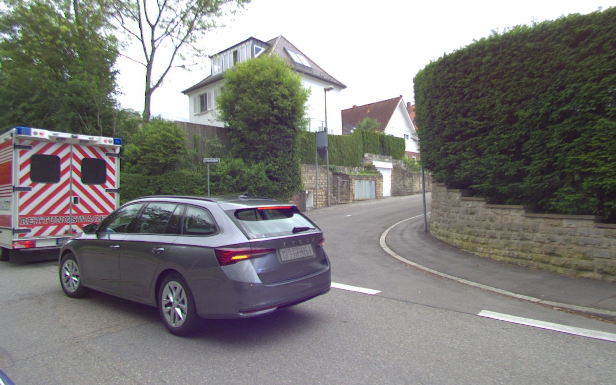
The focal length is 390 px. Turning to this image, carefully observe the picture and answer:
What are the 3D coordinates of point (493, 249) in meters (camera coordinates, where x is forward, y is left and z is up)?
(7.85, -3.76, -1.12)

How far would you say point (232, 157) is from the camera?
63.0 feet

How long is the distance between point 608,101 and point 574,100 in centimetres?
102

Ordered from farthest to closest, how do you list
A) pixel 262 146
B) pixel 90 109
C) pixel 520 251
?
pixel 262 146 > pixel 90 109 > pixel 520 251

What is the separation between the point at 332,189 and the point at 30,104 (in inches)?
682

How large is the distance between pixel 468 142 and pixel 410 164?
2346cm

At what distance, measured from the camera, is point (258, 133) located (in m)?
19.5

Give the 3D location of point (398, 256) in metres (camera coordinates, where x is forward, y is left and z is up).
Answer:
(8.94, -2.08, -1.42)

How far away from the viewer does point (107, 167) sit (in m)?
9.47

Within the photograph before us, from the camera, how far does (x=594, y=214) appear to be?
644cm

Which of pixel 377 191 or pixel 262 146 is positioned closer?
pixel 262 146

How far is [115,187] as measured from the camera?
9.59m

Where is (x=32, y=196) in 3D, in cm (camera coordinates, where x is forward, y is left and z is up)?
(830, 590, -8)

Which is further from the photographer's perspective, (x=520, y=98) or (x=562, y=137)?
(x=520, y=98)

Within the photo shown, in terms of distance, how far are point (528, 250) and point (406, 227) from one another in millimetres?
5727

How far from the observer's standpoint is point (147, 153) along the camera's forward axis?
57.6 ft

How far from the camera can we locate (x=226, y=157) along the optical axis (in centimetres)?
1876

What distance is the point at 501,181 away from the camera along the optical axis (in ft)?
26.0

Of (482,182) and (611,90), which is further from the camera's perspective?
(482,182)

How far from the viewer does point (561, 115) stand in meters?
6.30

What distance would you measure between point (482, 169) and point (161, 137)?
13.2 meters

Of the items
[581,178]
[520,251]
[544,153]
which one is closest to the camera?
[581,178]

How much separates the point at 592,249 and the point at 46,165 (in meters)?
13.6
